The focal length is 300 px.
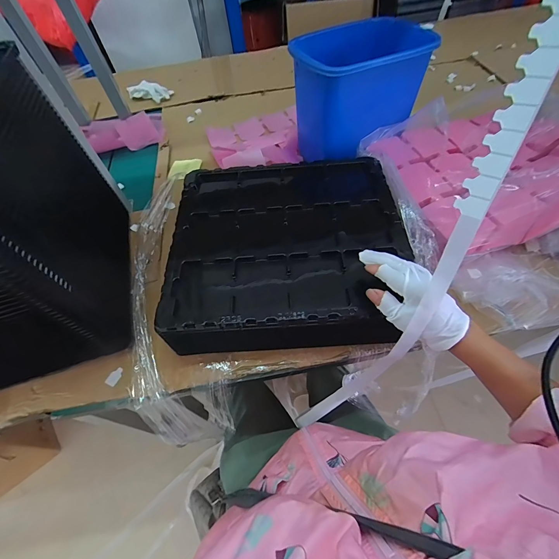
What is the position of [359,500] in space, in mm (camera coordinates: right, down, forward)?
(71, 196, 267)

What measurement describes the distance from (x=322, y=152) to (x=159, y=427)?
23.59 inches

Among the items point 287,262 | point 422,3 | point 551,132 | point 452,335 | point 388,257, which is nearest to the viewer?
point 452,335

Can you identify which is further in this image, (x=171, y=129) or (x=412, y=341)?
(x=171, y=129)

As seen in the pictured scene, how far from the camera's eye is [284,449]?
46.6 cm

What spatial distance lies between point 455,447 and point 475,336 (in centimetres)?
13.9

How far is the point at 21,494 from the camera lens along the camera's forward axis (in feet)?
3.349

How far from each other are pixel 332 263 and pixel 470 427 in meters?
1.032

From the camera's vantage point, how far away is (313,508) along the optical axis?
239 millimetres

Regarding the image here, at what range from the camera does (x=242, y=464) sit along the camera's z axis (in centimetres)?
53.2

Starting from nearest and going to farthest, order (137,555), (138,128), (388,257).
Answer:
(388,257) → (138,128) → (137,555)

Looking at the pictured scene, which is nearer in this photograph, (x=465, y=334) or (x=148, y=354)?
(x=465, y=334)

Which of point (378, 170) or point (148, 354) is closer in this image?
point (148, 354)

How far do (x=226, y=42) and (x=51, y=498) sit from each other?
276.3 centimetres

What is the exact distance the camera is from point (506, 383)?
335mm

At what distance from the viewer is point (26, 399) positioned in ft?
1.510

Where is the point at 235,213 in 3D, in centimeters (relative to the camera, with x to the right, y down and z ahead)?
(-7.7, -11.4, 51.9)

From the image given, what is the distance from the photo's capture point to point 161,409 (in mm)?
449

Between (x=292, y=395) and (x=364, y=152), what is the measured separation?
0.873 meters

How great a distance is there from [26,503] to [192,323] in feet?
3.896

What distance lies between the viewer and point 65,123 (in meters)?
0.500

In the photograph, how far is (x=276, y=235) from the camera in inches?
18.94

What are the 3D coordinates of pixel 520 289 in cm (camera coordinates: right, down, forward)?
(36.9, 1.5, 46.1)
